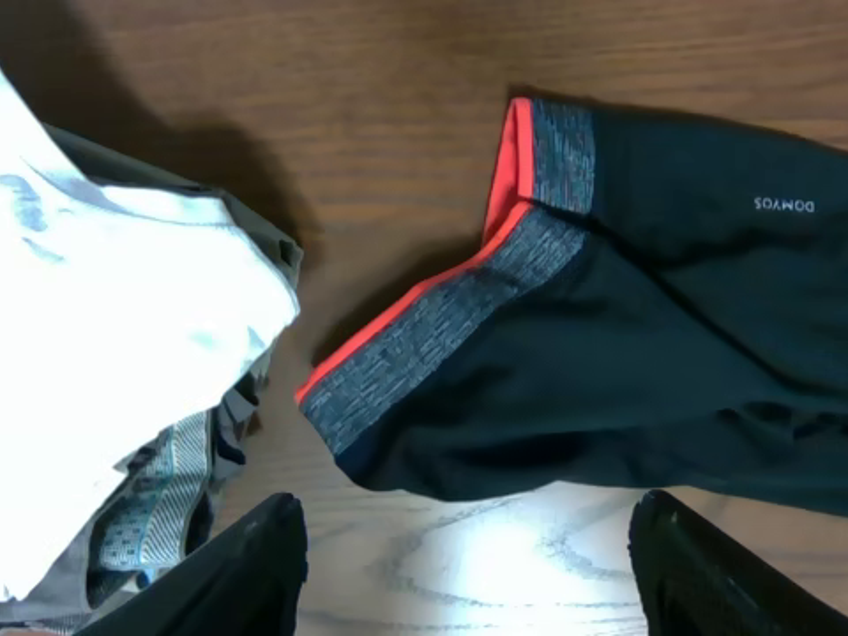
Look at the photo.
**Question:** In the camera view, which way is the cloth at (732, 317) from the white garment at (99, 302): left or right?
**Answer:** Right.

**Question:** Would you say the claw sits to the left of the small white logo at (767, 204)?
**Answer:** Yes.

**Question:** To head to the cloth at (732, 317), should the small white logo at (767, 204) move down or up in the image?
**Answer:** Down.

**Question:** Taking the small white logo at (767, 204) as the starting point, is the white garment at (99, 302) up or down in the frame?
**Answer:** Down.

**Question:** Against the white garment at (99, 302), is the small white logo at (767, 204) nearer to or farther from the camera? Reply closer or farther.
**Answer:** Farther.

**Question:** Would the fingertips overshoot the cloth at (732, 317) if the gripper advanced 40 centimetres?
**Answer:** Yes.

